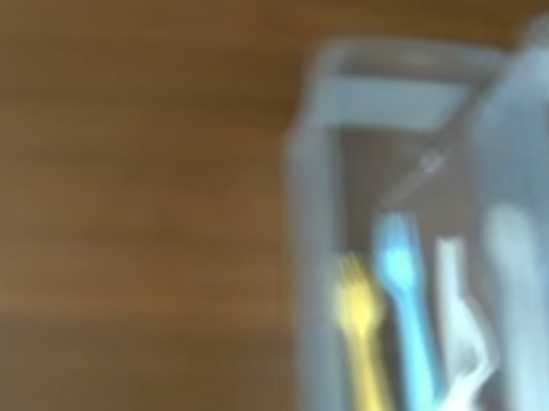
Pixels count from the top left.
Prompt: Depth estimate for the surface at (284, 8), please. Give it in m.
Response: 0.591 m

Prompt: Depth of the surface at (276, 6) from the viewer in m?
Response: 0.590 m

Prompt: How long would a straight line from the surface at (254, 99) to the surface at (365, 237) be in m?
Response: 0.122 m

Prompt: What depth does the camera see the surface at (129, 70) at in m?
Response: 0.542 m

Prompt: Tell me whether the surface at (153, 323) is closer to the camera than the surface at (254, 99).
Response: yep

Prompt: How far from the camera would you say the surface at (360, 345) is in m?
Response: 0.500 m

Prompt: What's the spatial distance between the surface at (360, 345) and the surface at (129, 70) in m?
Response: 0.239 m

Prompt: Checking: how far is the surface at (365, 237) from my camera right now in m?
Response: 0.530 m

